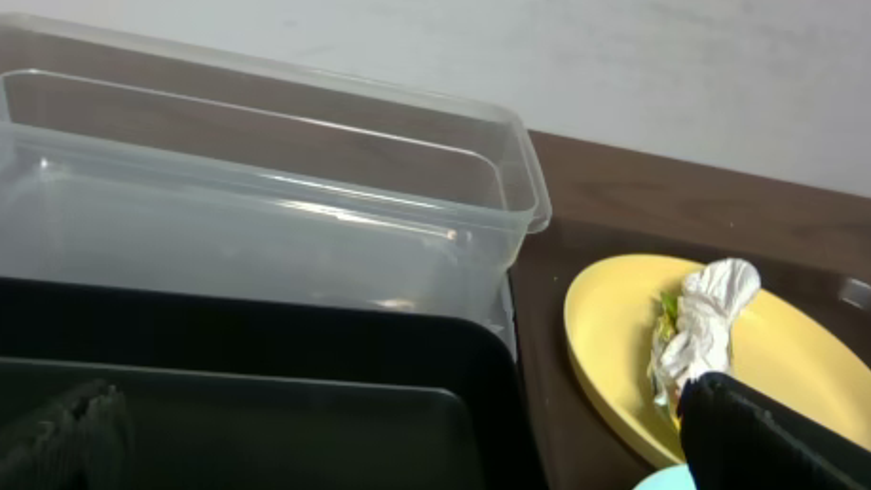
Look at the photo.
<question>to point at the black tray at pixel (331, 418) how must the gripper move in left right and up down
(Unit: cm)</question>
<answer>left by 3.2 centimetres, then down by 14.9 centimetres</answer>
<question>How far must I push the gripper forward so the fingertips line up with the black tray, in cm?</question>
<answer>around 14.0 centimetres</answer>
